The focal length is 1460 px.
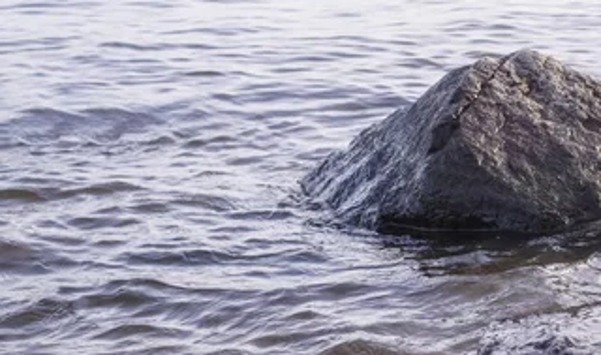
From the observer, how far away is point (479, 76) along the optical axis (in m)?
7.96

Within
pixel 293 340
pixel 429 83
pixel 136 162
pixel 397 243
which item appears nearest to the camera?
pixel 293 340

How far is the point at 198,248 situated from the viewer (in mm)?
7873

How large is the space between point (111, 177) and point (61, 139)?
1.17 meters

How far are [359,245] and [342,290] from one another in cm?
69

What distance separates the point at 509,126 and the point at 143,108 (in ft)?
13.8

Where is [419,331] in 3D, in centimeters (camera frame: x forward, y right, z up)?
(652, 53, -69)

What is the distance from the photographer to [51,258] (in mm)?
7785

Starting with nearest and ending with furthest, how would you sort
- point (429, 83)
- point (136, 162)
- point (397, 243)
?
point (397, 243) → point (136, 162) → point (429, 83)

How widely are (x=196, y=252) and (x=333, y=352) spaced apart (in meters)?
1.67

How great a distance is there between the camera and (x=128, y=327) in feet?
22.2

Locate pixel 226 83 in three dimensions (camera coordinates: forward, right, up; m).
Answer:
(12.19, -0.61, 0.77)

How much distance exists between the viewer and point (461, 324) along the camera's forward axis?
6.57 m

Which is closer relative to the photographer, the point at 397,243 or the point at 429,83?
the point at 397,243

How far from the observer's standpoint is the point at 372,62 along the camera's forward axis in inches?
508

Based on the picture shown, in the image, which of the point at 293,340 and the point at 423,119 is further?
the point at 423,119

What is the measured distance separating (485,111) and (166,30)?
23.9 ft

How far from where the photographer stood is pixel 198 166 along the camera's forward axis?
967cm

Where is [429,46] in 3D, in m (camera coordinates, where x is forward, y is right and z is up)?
(13.61, 1.20, 1.22)

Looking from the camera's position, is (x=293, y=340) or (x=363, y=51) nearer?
(x=293, y=340)

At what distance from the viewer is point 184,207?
8666 millimetres

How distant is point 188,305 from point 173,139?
3457 mm

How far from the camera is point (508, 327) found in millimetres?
5624
